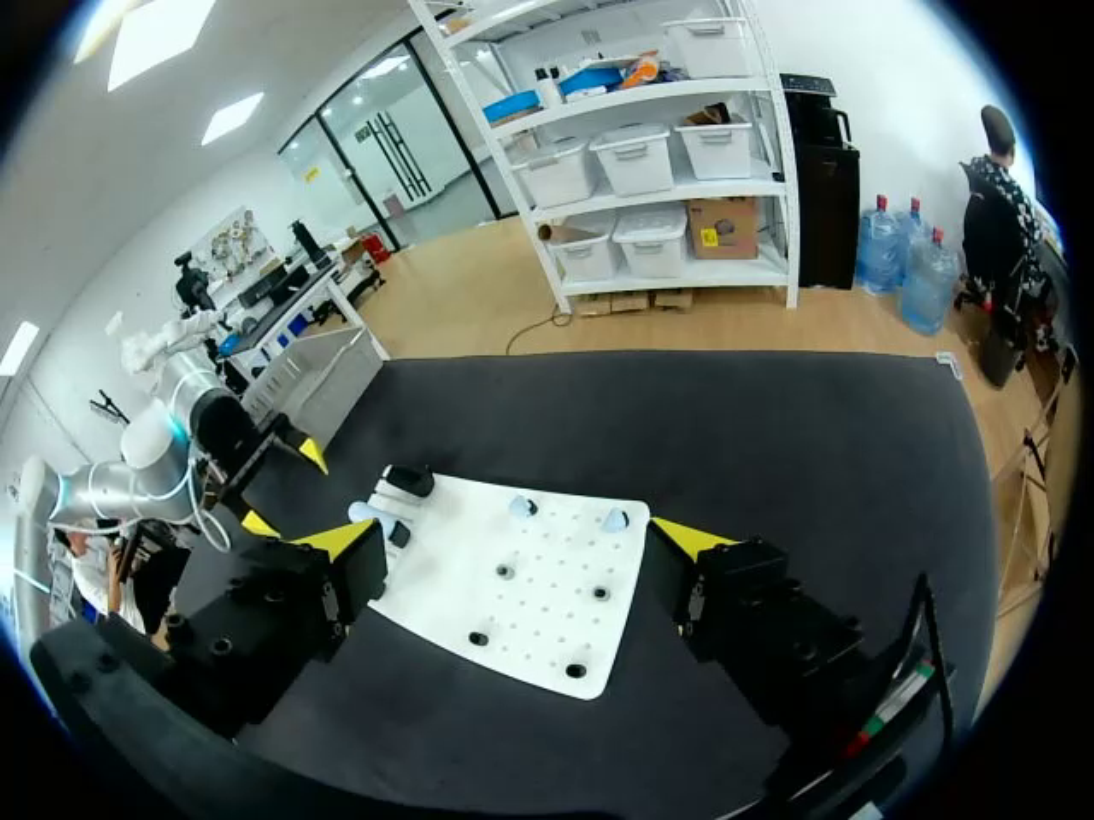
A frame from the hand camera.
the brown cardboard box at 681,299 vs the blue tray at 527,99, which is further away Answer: brown cardboard box
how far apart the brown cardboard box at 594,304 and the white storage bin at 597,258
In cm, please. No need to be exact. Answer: 27
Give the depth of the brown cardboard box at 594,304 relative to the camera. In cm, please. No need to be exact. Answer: 176
